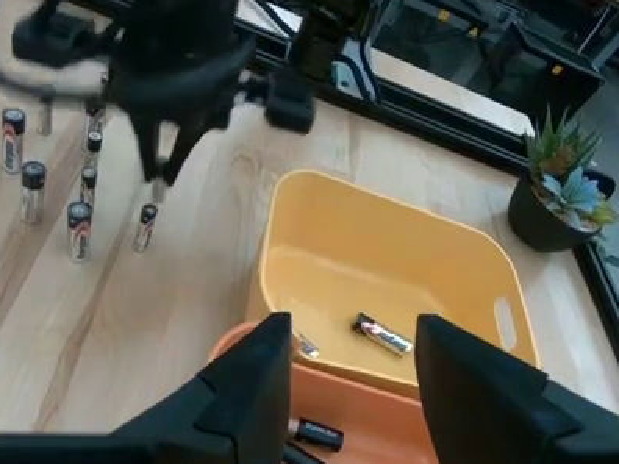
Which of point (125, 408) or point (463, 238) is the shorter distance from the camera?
point (125, 408)
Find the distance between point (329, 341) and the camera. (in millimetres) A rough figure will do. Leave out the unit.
375
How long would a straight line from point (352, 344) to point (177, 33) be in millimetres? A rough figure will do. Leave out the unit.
244
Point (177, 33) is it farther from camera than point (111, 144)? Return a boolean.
False
